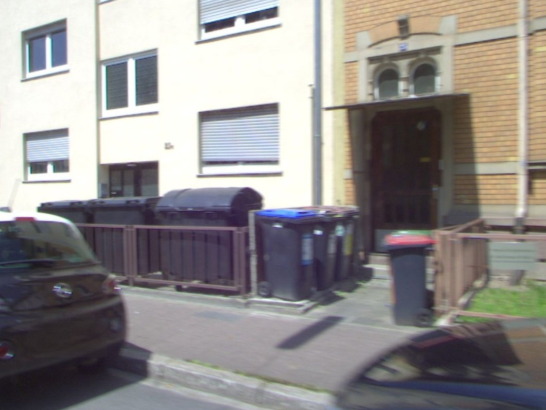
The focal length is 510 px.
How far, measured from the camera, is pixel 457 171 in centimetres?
823

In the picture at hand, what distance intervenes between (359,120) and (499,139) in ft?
7.07

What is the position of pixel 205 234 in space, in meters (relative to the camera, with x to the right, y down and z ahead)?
(-0.94, 0.39, 6.91)

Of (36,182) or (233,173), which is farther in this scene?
(36,182)

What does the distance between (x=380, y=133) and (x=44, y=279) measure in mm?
6614

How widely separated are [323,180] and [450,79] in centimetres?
261

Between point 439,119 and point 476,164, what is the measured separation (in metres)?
0.95

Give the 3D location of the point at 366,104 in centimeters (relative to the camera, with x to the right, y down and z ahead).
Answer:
(153, -161, 858)

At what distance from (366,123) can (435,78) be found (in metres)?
1.29

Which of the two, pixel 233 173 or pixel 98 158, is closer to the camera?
pixel 233 173

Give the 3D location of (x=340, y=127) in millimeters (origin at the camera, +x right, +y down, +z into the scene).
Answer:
(1182, -1319, 9148)

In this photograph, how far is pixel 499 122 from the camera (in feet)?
26.2

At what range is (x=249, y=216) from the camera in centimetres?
711

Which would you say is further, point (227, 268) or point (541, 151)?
point (541, 151)

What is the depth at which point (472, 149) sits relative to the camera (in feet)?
26.7

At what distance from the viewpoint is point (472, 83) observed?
8.12m

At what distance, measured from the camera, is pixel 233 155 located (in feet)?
34.1

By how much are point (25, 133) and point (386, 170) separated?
33.2 ft

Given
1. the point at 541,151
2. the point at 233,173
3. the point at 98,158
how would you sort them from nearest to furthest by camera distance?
the point at 541,151 → the point at 233,173 → the point at 98,158

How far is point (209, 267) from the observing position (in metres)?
6.96

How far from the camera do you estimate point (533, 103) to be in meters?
7.71

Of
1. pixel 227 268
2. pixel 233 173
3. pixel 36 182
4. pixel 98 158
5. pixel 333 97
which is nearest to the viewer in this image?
pixel 227 268

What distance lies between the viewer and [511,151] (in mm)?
7916
